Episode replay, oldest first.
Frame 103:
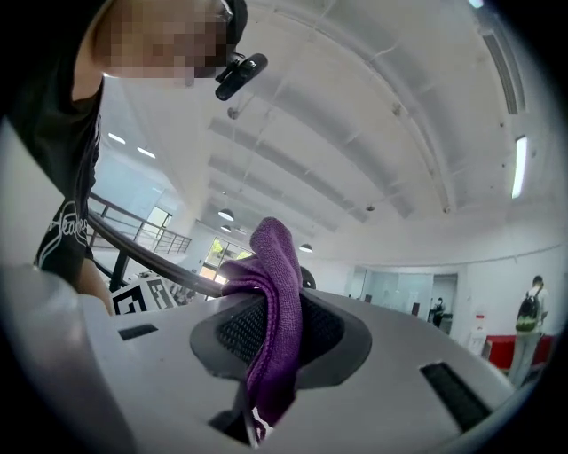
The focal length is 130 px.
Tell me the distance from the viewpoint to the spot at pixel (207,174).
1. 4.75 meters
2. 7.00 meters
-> 1.
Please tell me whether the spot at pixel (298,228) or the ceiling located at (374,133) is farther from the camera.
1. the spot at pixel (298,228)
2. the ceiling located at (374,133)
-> 1.
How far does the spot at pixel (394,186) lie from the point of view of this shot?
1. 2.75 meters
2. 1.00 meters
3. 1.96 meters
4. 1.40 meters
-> 1.
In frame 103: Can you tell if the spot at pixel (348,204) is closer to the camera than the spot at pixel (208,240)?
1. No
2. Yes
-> 2.
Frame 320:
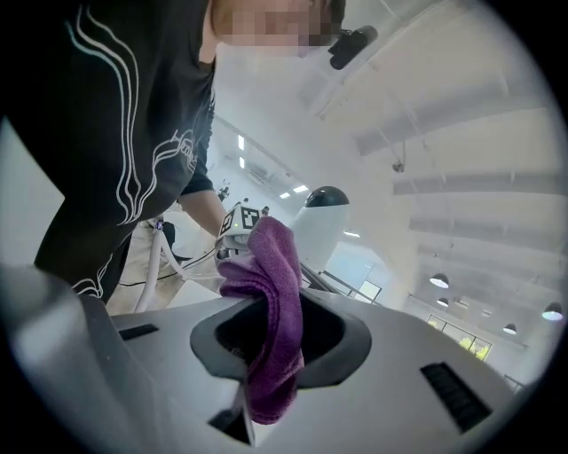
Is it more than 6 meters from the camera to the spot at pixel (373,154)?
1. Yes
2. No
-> 2.
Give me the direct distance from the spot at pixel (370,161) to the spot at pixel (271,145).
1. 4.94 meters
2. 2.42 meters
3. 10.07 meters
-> 2.
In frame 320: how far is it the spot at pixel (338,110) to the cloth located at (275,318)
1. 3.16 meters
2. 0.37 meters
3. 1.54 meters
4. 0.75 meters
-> 1.
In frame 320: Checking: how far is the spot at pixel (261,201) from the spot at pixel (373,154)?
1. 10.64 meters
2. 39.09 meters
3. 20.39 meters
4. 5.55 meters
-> 4.
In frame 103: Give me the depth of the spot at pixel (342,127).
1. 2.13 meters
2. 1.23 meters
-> 1.
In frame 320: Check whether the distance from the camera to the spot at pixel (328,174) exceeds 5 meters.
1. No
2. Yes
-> 1.
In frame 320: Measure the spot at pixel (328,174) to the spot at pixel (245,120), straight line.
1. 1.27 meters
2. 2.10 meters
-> 2.
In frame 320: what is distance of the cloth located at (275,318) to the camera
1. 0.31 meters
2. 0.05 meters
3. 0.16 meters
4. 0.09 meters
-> 4.
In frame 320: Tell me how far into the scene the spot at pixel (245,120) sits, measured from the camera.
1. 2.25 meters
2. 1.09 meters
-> 1.
